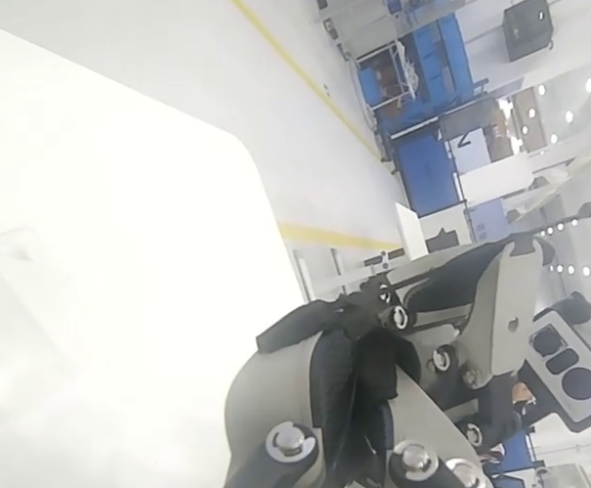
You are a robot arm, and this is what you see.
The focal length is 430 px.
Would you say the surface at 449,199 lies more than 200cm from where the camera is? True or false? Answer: true
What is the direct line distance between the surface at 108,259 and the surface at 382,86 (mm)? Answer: approx. 5691mm
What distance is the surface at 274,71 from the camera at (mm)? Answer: approx. 3406mm
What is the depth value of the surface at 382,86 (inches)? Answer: approx. 223.7in
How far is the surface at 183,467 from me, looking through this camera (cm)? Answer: approx. 38.5cm
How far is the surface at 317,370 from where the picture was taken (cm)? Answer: approx. 10.7cm
